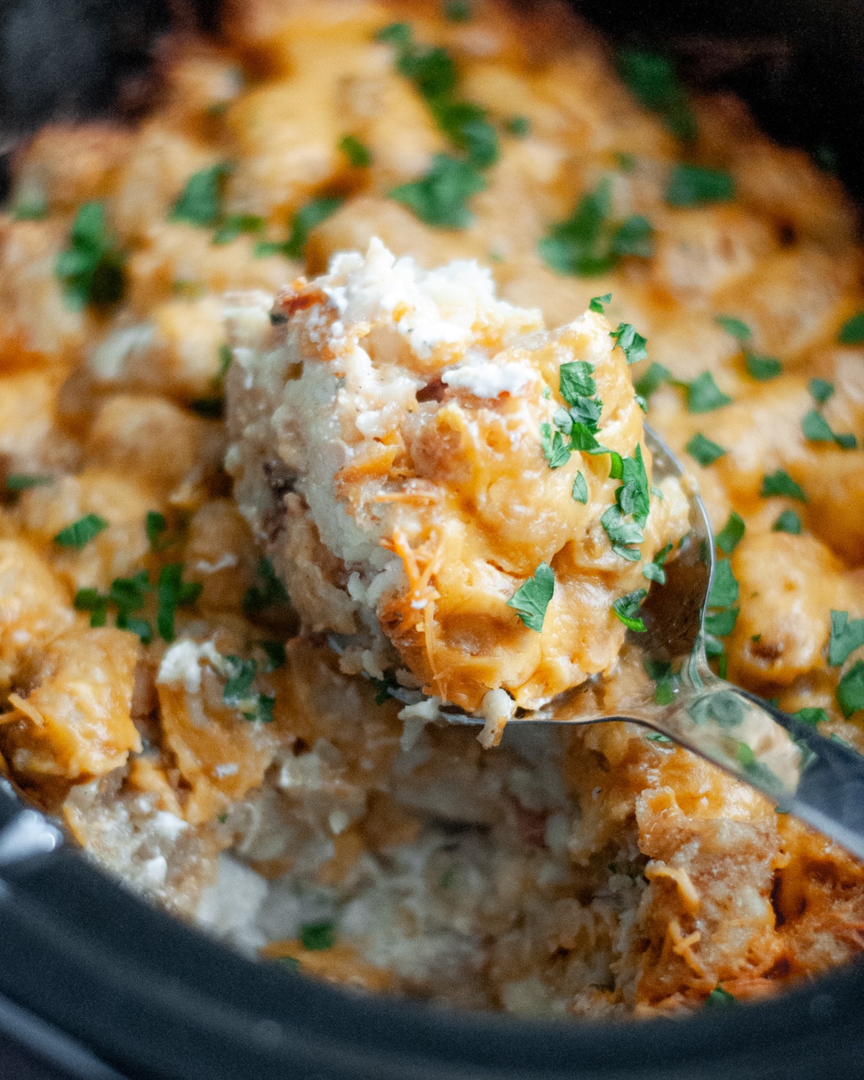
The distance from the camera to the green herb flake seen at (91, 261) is 0.346 m.
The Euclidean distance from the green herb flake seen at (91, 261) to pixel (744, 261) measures 0.142 m.
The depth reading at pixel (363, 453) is 0.274 m.
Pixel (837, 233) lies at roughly 0.352 m from the camera.
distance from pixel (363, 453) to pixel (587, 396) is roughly 0.040 m
